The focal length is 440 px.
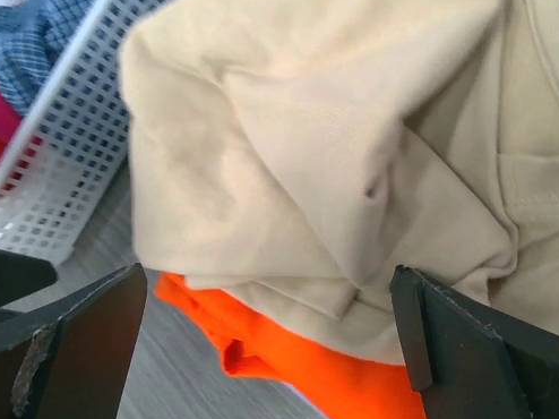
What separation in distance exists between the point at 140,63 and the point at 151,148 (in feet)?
0.143

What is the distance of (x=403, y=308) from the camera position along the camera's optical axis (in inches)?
5.58

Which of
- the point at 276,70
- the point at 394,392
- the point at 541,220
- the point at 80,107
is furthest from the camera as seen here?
the point at 80,107

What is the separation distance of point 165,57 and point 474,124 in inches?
5.86

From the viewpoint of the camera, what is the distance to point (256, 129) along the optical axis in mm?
187

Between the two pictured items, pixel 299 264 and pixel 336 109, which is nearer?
pixel 336 109

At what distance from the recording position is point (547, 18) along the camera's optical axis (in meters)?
0.127

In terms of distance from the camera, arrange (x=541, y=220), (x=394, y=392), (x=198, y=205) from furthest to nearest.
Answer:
(x=198, y=205), (x=394, y=392), (x=541, y=220)

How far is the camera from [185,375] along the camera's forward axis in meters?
0.289

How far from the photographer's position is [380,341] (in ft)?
0.520

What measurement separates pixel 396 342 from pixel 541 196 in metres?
0.067

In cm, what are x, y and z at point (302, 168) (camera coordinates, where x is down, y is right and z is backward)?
(-1.5, 0.8, -15.9)

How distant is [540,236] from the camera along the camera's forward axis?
0.459 ft

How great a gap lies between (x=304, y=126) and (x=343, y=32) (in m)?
0.040

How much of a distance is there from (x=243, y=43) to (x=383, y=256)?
111 mm

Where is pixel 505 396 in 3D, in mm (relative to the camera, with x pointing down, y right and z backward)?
(34, 41, -79)

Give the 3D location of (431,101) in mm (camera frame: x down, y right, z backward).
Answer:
(-36, 51, -151)

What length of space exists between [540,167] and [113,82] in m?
0.318

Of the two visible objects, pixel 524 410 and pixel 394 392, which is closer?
pixel 524 410

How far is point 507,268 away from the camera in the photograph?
14.6 cm

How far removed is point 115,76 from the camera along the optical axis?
1.162ft

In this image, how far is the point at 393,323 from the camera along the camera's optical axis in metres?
0.159
